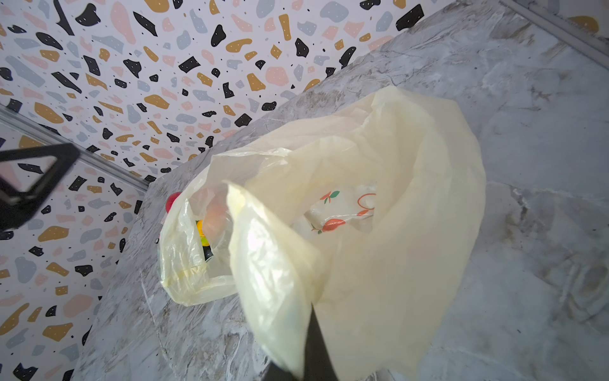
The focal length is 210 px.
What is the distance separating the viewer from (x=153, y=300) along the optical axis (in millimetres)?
501

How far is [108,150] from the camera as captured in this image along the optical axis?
2.406ft

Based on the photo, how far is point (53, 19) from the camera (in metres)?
0.455

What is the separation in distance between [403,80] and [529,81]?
17.5cm

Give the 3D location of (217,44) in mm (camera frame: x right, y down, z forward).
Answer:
(-198, -324, 512)

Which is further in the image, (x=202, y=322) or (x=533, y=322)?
(x=202, y=322)

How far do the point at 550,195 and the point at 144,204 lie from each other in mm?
1001

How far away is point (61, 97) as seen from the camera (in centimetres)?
58.1

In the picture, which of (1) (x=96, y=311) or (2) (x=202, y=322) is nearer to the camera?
(2) (x=202, y=322)

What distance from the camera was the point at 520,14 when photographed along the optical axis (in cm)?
35.3

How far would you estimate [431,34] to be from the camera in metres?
0.431

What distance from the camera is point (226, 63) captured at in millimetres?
545

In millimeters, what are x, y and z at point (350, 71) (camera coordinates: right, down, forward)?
(121, -263, 513)

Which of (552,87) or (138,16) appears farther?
(138,16)

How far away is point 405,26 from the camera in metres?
0.493

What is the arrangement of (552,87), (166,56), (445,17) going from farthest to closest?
1. (166,56)
2. (445,17)
3. (552,87)

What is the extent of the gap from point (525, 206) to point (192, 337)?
531mm

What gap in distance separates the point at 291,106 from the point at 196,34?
0.266 metres

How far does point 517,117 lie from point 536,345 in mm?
248

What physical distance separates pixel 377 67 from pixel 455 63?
0.149 m

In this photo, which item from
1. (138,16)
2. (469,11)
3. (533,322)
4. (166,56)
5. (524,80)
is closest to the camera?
(533,322)

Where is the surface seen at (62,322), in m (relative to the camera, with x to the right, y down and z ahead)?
(-0.664, 0.347, 0.595)

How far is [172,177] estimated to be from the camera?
756 millimetres
